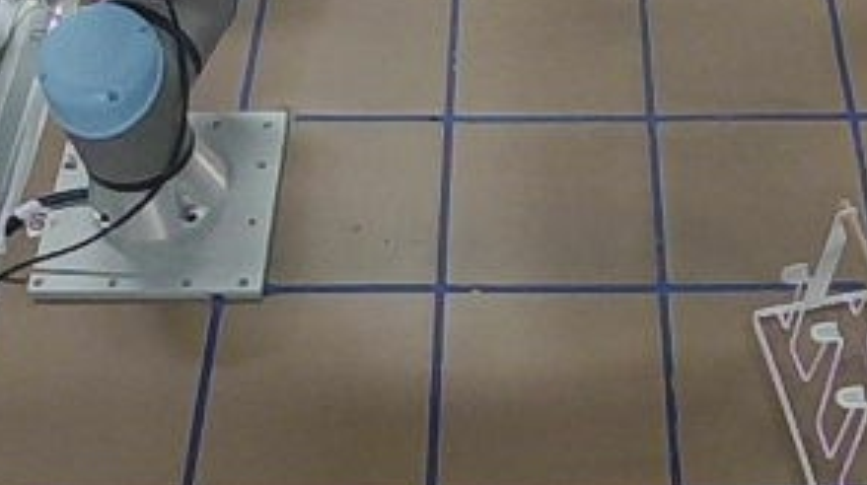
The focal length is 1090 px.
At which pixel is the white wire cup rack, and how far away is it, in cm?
(847, 359), 113.6 cm
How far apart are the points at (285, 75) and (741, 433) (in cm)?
70.5
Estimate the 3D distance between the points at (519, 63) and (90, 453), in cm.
67.1
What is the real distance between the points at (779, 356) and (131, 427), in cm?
66.4
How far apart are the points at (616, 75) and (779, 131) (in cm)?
21.0
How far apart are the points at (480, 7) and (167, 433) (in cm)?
66.6
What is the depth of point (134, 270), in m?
1.18
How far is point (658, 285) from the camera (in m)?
1.18
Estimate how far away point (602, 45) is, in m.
1.35
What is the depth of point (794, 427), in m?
1.09
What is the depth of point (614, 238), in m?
1.22
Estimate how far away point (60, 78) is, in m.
1.02
